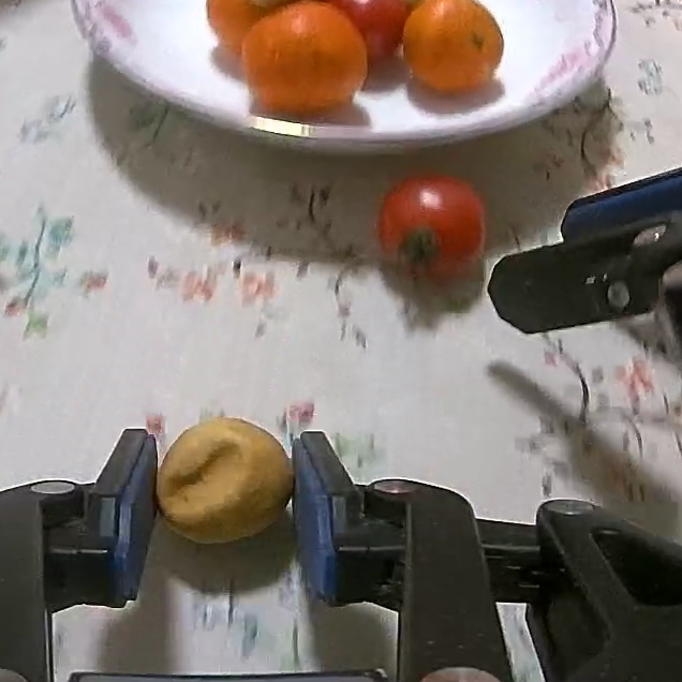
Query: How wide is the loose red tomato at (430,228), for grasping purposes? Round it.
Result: 3 cm
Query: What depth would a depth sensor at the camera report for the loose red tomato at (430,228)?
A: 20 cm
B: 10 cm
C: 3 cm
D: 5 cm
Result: A: 20 cm
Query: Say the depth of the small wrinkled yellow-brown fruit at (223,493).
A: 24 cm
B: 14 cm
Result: B: 14 cm
